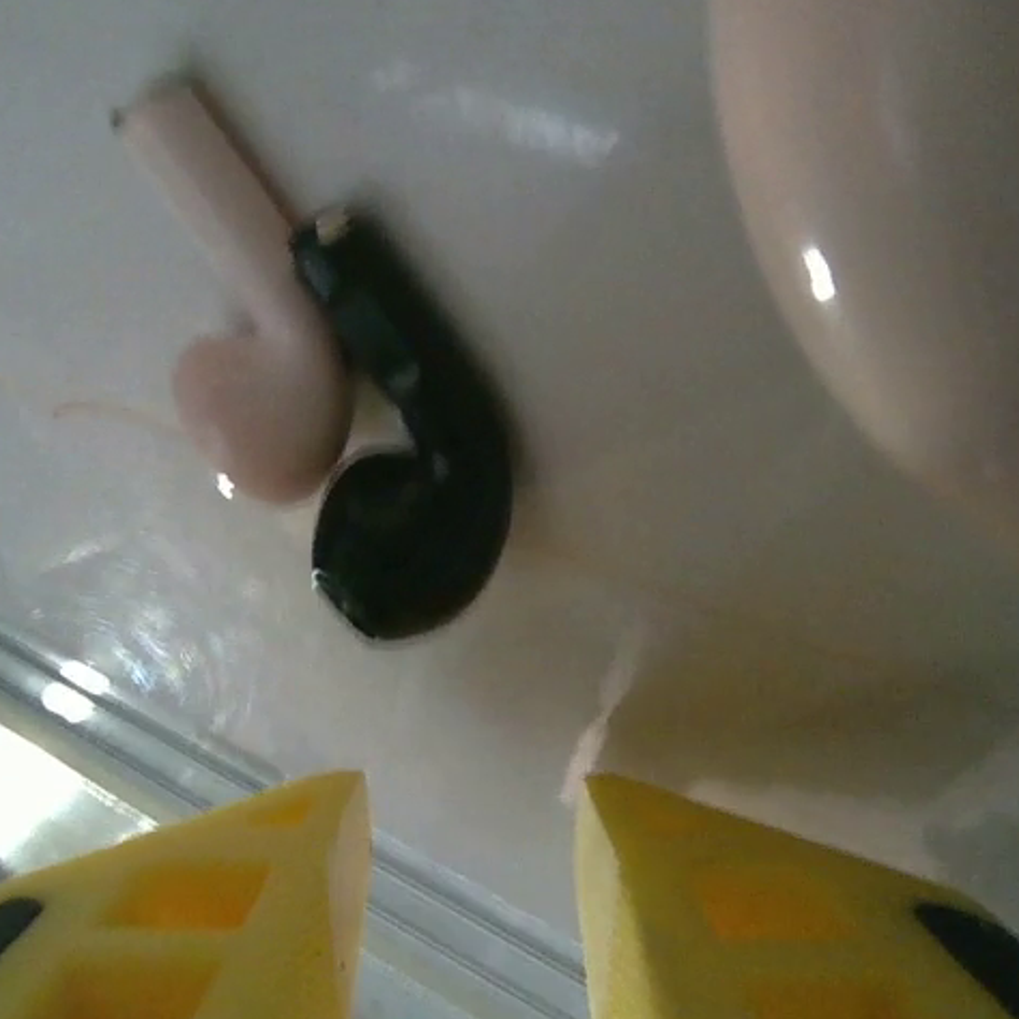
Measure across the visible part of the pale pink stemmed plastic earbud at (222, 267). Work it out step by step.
True size ≈ 3.2 cm
Edges: (162, 79), (297, 501)
Apparent size = sqrt((297 - 162)^2 + (501 - 79)^2) = 443 px
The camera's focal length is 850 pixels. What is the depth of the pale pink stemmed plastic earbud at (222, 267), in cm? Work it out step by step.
Distance from the camera = focal length * true size / apparent size = 850 * 3.2 / 443 = 6.1 cm
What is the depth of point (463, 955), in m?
0.17
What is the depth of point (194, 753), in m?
0.16
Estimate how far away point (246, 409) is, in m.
0.07
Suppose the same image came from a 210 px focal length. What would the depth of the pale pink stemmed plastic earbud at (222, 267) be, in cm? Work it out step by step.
Distance from the camera = focal length * true size / apparent size = 210 * 3.2 / 443 = 1.5 cm
